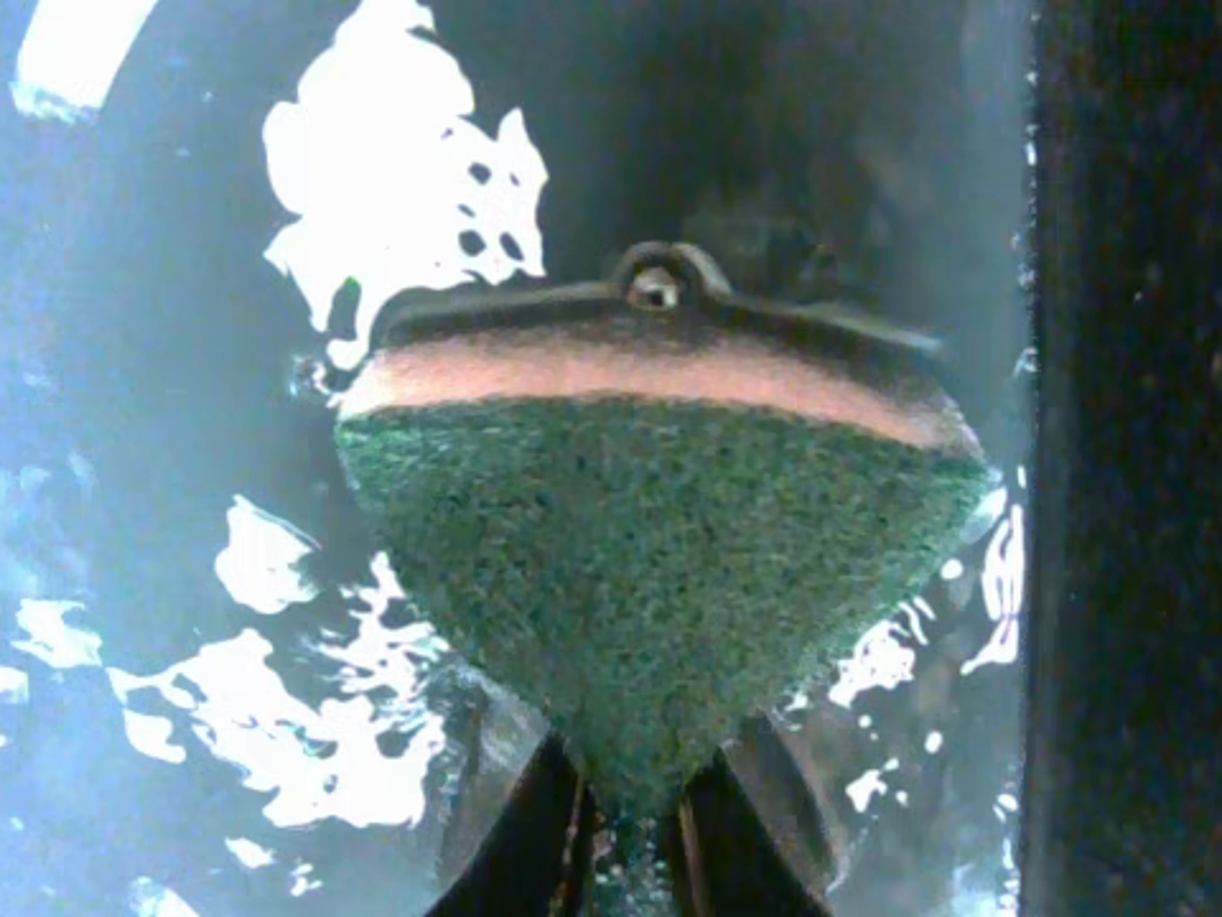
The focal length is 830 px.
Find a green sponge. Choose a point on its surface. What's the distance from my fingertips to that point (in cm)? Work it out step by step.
Where the fingertips would meet: pixel (624, 758), depth ~ 9.5 cm
Green sponge: pixel (660, 561), depth ~ 7.7 cm
Forward = object depth - fingertip depth = 7.7 - 9.5 = -1.8 cm
Right of the fingertips ~ 0.3 cm
Down from the fingertips ~ -2.5 cm
Distance = sqrt(forward**2 + right**2 + down**2) = sqrt((-1.8)**2 + 0.3**2 + (-2.5)**2) = 3.1 cm
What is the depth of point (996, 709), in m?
0.108
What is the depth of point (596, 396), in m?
0.074
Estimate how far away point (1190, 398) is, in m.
0.070
